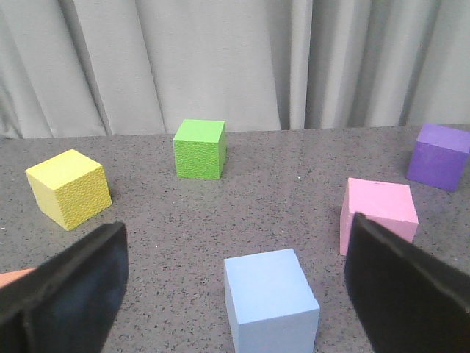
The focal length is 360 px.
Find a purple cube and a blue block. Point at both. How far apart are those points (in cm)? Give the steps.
Purple cube: pixel (441, 152), depth ~ 45.0 cm
Blue block: pixel (273, 309), depth ~ 26.2 cm
Gap in the image plane ~ 25.6 cm
Depth gap = 45.0 - 26.2 = 18.8 cm
Straight-line distance = sqrt(gap in the image plane**2 + depth gap**2) = sqrt(25.6**2 + 18.8**2) = 31.8 cm
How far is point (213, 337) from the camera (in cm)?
30.7
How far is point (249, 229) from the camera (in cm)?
41.4
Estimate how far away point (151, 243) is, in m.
0.398
